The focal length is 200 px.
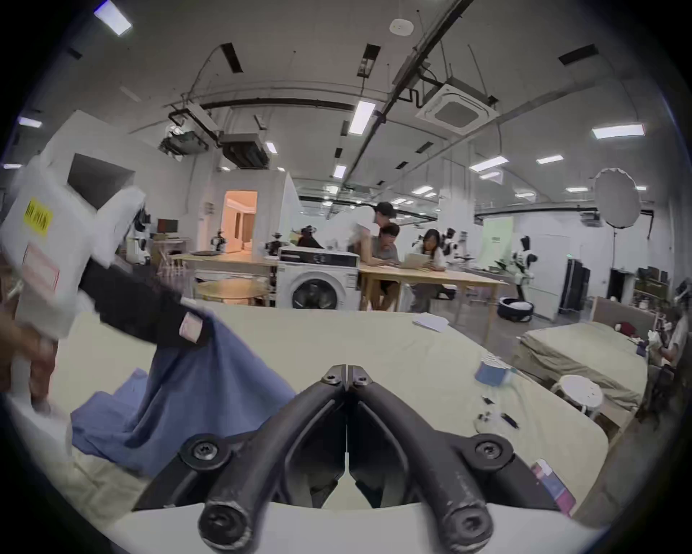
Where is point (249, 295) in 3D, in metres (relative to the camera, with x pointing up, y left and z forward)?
(-0.150, 0.800, 1.575)

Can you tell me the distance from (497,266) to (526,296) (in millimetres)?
1266

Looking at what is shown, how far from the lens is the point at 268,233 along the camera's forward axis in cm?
588.6

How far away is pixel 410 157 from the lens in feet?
25.026

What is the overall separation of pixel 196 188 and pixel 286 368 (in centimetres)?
647.7

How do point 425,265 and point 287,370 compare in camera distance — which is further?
point 425,265

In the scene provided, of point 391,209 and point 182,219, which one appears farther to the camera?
point 182,219

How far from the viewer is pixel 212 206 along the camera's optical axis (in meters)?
5.339

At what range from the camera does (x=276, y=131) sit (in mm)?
6127

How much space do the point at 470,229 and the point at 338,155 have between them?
20.774 feet

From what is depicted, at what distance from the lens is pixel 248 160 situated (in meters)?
4.778

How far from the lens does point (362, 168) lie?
28.695 ft

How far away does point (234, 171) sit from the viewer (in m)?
5.317

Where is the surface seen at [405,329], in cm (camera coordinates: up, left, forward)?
(-23.2, -26.5, 86.5)

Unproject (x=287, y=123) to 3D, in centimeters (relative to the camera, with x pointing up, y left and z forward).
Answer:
(540.5, 205.4, 569.8)

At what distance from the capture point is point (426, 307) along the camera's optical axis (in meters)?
2.291

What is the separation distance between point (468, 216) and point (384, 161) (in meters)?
4.814

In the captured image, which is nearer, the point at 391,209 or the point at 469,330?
the point at 391,209

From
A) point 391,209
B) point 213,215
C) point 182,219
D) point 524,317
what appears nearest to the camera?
point 391,209

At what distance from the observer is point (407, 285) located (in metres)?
2.649

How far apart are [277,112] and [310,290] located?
675.8cm

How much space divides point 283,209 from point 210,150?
3.057 meters

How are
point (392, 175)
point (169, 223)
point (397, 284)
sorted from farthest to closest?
point (392, 175), point (169, 223), point (397, 284)
